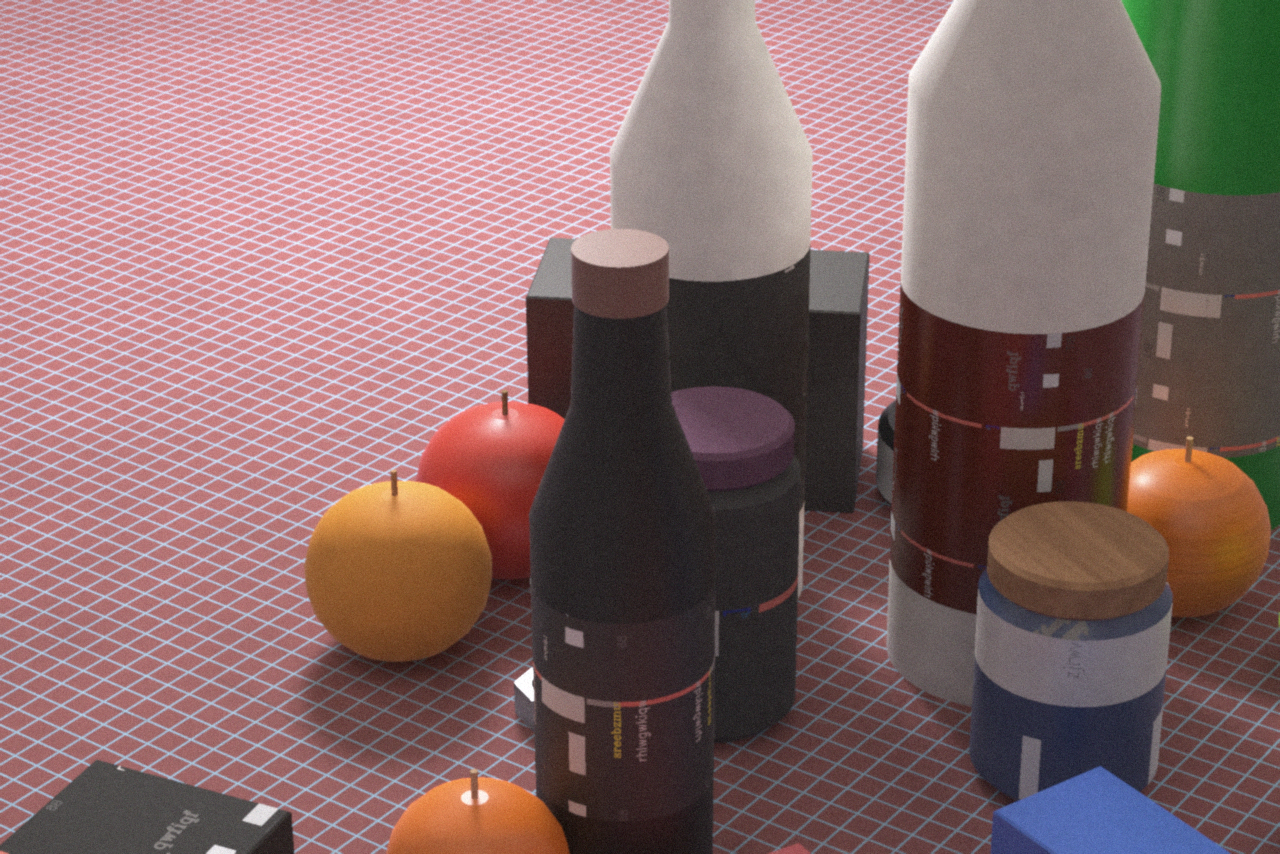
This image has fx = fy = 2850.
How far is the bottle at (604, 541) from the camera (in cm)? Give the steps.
Actual span ≈ 5.9 cm
Opposite edges: (530, 541), (715, 541)
Apparent span = 715 - 530 = 185 px
Distance from the camera = focal length * actual span / apparent span = 2850 * 5.9 / 185 = 90.9 cm
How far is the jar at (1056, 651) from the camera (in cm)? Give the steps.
Actual span ≈ 6.6 cm
Opposite edges: (975, 647), (1167, 657)
Apparent span = sqrt((1167 - 975)^2 + (657 - 647)^2) = 192 px
Distance from the camera = focal length * actual span / apparent span = 2850 * 6.6 / 192 = 98.0 cm
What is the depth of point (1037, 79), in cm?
96.2
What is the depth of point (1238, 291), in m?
1.128
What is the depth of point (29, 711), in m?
1.069
